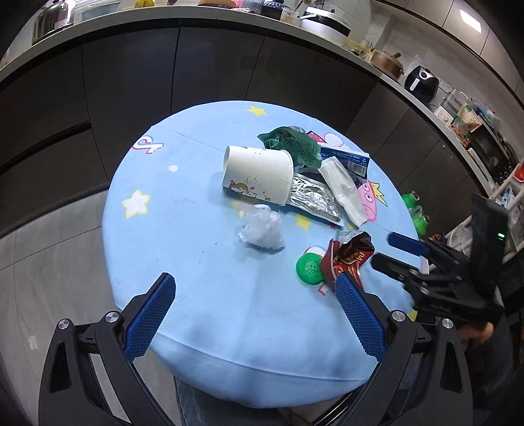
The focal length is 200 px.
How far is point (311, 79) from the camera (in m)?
0.848
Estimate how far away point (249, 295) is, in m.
0.190
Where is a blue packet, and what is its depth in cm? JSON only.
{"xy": [352, 162], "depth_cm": 28.0}
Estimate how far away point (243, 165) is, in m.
0.221
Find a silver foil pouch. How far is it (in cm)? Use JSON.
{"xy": [314, 198], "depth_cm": 27.9}
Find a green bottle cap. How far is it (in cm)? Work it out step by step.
Position in the image: (309, 269)
Endpoints: (307, 252), (311, 285)
Size in pixels = √((311 - 307)² + (285 - 252)²) = 33 px
Physical size ≈ 3.8 cm
Depth = focal length · physical size / size in pixels = 200 · 3.8 / 33 = 23.0 cm
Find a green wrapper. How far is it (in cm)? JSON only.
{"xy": [291, 144], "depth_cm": 28.1}
